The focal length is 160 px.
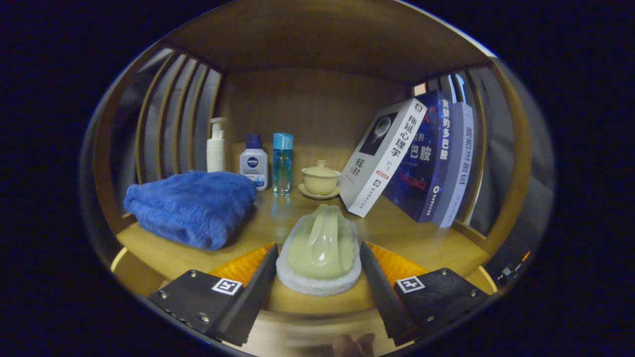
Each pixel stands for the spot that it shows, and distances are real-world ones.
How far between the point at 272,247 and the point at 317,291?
2.44 inches

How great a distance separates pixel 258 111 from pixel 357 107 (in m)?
0.254

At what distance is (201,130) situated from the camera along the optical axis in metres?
0.293

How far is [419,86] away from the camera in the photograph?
0.301m

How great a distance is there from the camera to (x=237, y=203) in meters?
0.181

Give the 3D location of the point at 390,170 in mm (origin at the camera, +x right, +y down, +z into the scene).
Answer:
(111, -27, 243)

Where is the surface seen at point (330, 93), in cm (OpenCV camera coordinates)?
(2.4, -26.7, 35.2)

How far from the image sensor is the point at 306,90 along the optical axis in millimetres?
345

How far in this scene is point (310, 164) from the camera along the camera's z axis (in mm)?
410

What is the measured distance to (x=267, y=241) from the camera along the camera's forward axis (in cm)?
17.7

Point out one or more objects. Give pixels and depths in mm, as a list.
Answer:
- sponge (319, 267): 105 mm
- counter (412, 233): 215 mm

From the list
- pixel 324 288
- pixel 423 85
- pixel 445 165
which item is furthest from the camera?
pixel 423 85

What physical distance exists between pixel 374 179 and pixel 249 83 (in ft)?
1.366

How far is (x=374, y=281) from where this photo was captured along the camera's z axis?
95 mm

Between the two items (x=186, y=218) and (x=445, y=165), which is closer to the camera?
(x=186, y=218)

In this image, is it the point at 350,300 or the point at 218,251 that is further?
the point at 218,251

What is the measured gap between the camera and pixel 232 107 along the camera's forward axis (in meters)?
0.340

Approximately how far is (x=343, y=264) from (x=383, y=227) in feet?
0.481
